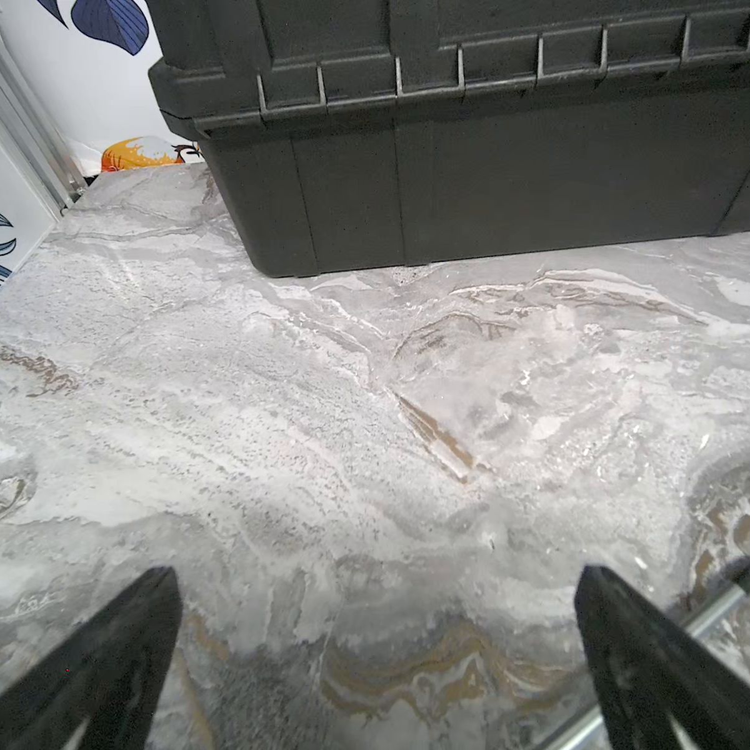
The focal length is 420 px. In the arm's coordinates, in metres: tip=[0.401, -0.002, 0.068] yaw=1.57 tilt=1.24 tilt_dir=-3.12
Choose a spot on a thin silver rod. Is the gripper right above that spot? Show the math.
Thin silver rod: at (718, 607)
Spot straight below the gripper: (395, 651)
Error right in the image ≈ 0.103 m
Error up in the image ≈ 0.008 m
Image right, in the arm's axes = (cos(yaw), sin(yaw)) = (cos(1.57), sin(1.57)) = (0.001, 1.000)
Image up, in the arm's axes = (-sin(yaw), cos(yaw)) = (-1.000, 0.001)
Move = error right · image right + error up · image up = 0.103 · (0.001, 1.000) + 0.008 · (-1.000, 0.001) = (-0.008, 0.103) m
New position = tip + move = (0.401, -0.002) + (-0.008, 0.103) = (0.393, 0.101) m
Distance to move = √((-0.008)² + 0.103²) = 0.103 m
Lined up (within 0.02 m)? 0.103 ≥ 0.02, so no
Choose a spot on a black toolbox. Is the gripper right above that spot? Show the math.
Black toolbox: at (504, 163)
Spot straight below the gripper: (395, 651)
Error right in the image ≈ 0.060 m
Error up in the image ≈ 0.170 m
Image right, in the arm's axes = (cos(yaw), sin(yaw)) = (cos(1.57), sin(1.57)) = (0.001, 1.000)
Image up, in the arm's axes = (-sin(yaw), cos(yaw)) = (-1.000, 0.001)
Move = error right · image right + error up · image up = 0.060 · (0.001, 1.000) + 0.170 · (-1.000, 0.001) = (-0.170, 0.060) m
New position = tip + move = (0.401, -0.002) + (-0.170, 0.060) = (0.231, 0.058) m
Distance to move = √((-0.170)² + 0.060²) = 0.180 m
Lined up (within 0.02 m)? 0.180 ≥ 0.02, so no
